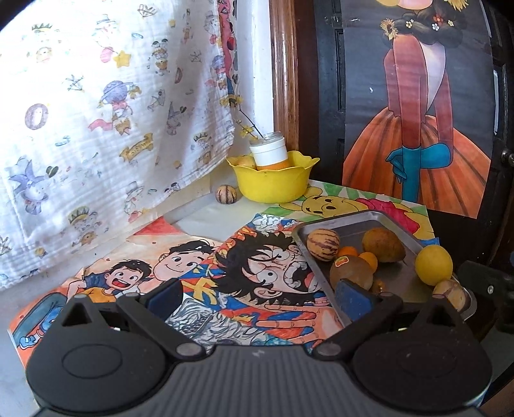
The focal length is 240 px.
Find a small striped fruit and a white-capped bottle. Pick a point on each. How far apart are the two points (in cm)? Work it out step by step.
Small striped fruit: at (226, 194), depth ≈ 56.2 cm
White-capped bottle: at (269, 154), depth ≈ 51.1 cm
Difference across the image ≈ 13.0 cm
Depth difference = 56.2 - 51.1 = 5.1 cm
Straight-line distance = √(difference across the image² + depth difference²) = √(13.0² + 5.1²) = 14.0 cm
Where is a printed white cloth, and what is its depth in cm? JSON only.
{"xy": [96, 112], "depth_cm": 24.2}
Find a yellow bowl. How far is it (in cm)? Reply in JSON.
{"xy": [271, 181], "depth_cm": 49.9}
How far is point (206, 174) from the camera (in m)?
0.514
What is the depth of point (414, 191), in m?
0.732
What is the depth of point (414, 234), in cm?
40.3
